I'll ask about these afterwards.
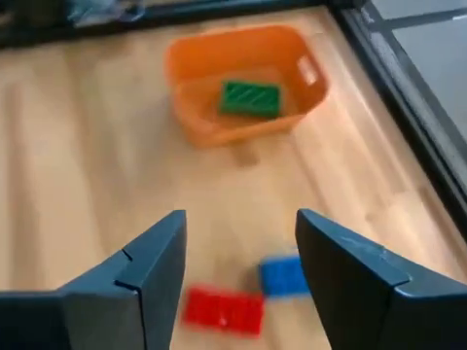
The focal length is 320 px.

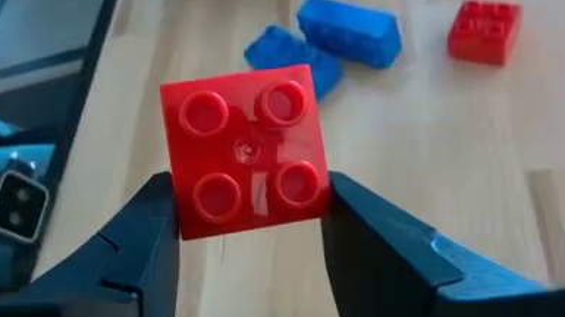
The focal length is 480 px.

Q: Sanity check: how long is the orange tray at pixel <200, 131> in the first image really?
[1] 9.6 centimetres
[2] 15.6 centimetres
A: 2
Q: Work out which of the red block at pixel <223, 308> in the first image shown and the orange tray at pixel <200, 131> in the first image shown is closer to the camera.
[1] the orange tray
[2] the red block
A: 2
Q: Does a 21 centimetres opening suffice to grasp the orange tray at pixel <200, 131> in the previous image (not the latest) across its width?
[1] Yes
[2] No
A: 1
